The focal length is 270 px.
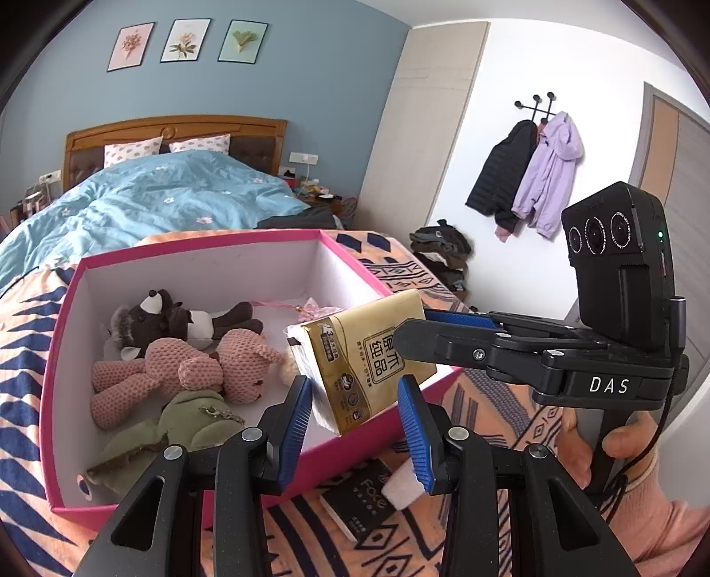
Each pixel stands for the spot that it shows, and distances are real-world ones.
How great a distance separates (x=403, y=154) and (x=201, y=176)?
148.6cm

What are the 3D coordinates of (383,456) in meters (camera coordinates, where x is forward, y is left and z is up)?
(0.228, -0.025, -0.132)

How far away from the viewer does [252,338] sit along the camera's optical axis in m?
0.224

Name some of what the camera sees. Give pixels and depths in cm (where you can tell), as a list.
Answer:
- dark plush (178, 315): 20.5 cm
- pack (364, 357): 12.1 cm
- box (63, 392)
- green plush (178, 426): 13.9 cm
- pink knitted bear (200, 369): 16.8 cm
- black booklet (364, 502): 17.3 cm

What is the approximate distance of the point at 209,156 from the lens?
126.1 centimetres

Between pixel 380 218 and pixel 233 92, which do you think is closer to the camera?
pixel 233 92

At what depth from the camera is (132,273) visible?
0.208m

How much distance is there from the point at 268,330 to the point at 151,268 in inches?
6.09

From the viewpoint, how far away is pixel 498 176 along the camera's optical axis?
1245 mm

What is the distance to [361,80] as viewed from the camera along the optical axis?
5.429 ft

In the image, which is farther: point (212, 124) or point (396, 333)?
point (212, 124)

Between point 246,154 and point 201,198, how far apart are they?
0.938 metres

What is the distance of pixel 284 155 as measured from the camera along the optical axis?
1.826m

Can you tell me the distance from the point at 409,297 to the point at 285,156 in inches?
85.35

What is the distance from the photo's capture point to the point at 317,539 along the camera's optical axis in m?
0.154

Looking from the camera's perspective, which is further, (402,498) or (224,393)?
(224,393)

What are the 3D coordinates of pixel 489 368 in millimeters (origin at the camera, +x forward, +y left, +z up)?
(101, -54, -22)

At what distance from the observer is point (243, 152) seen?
1.575 m
